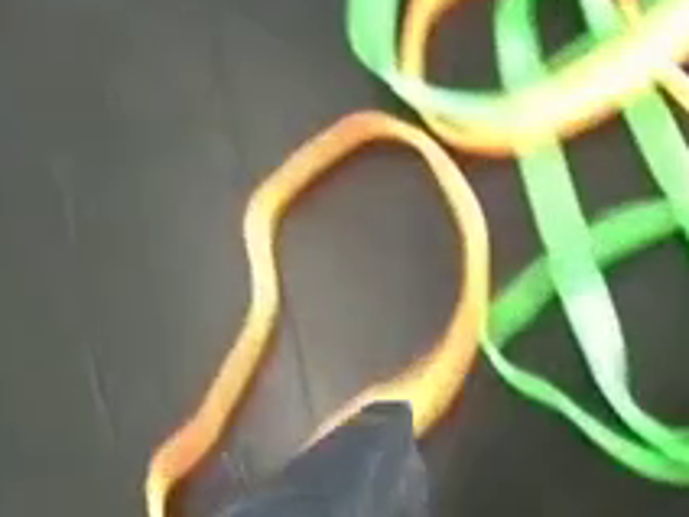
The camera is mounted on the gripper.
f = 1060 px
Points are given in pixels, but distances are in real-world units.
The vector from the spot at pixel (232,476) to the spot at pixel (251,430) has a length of 7 mm.
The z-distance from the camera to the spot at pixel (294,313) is 170 mm.
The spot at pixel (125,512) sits 167 mm from the camera.
